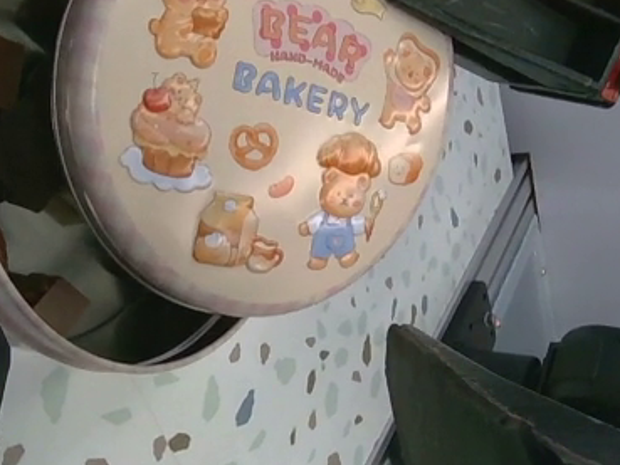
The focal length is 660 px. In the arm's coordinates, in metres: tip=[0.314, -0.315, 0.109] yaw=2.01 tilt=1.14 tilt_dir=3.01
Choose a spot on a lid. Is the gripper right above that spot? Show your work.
Lid: at (249, 109)
Where the gripper would land: (23, 314)
Gap right in the picture ≈ 0.036 m
Gap up in the picture ≈ 0.058 m
Picture right, in the arm's axes = (cos(yaw), sin(yaw)) = (cos(2.01), sin(2.01)) = (-0.425, 0.905)
Picture up, in the arm's axes = (-sin(yaw), cos(yaw)) = (-0.905, -0.425)
Move = gap right × picture right + gap up × picture up = 0.036 × (-0.425, 0.905) + 0.058 × (-0.905, -0.425) = (-0.068, 0.008) m
New position = tip + move = (0.314, -0.315) + (-0.068, 0.008) = (0.246, -0.307) m
Distance to move = √((-0.068)² + 0.008²) = 0.068 m
Lined up (within 0.02 m)? 0.068 ≥ 0.02, so no
